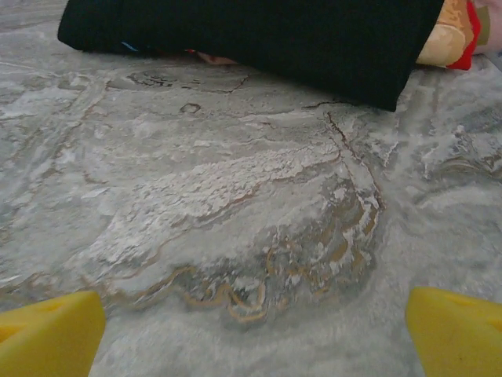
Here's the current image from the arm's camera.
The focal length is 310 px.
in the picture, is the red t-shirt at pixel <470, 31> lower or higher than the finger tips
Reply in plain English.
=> The red t-shirt at pixel <470, 31> is higher in the picture.
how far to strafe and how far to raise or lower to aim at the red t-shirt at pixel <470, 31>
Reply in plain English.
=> The move is 14.5 centimetres to the right and 8.0 centimetres up.
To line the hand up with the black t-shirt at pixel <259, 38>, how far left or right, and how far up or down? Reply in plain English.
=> Slide 0.4 centimetres to the right and 7.6 centimetres up.
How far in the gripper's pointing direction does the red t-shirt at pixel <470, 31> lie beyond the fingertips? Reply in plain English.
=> Looks like 15.7 centimetres.
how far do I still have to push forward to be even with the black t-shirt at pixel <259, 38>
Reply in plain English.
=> Estimated 16.1 centimetres.
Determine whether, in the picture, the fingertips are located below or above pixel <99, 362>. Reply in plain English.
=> In the picture, the fingertips are above pixel <99, 362>.
